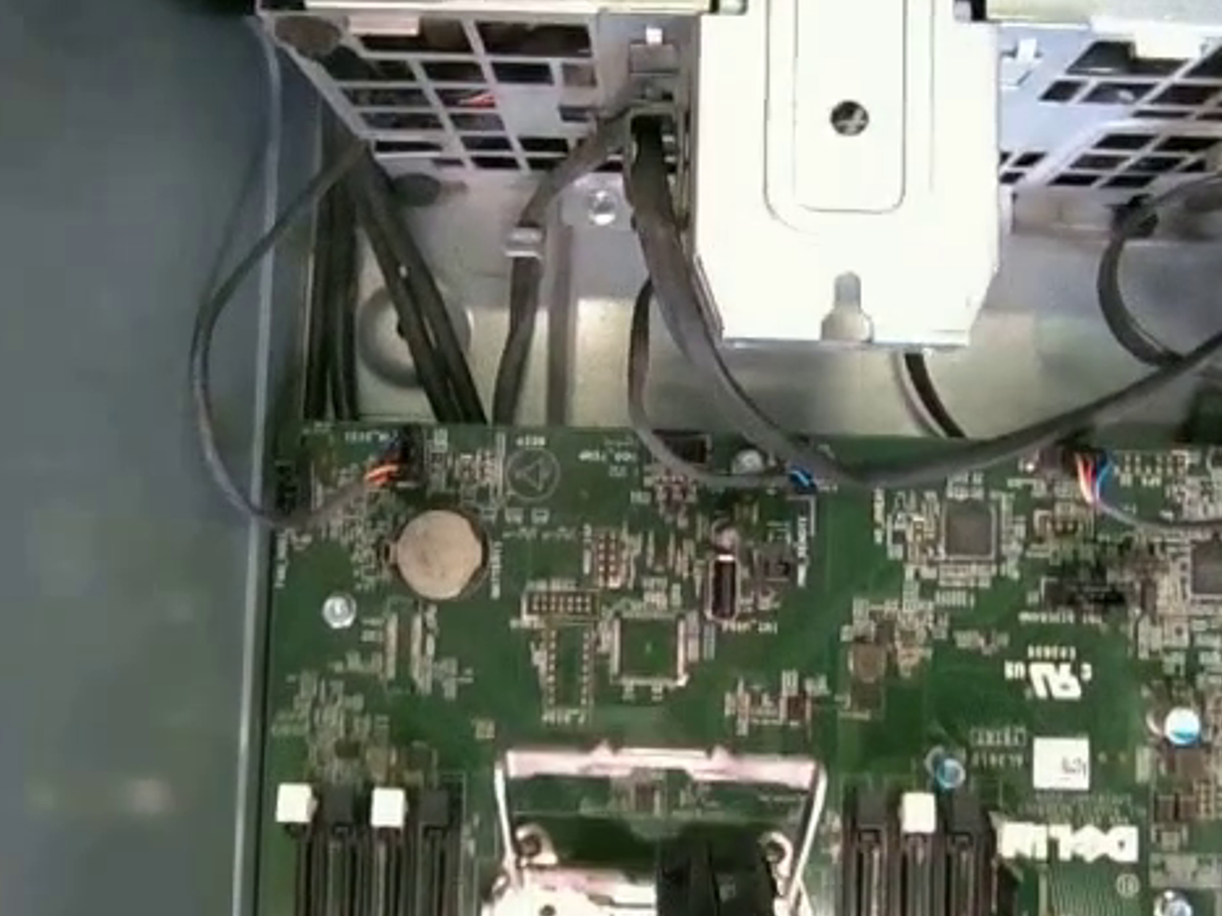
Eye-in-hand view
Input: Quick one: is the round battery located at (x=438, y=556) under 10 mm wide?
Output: no
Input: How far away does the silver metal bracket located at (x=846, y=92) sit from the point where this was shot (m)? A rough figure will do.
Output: about 0.16 m
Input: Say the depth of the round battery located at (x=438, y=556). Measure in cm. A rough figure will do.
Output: about 24 cm
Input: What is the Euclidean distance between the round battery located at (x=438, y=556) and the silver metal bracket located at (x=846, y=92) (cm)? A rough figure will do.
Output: about 13 cm
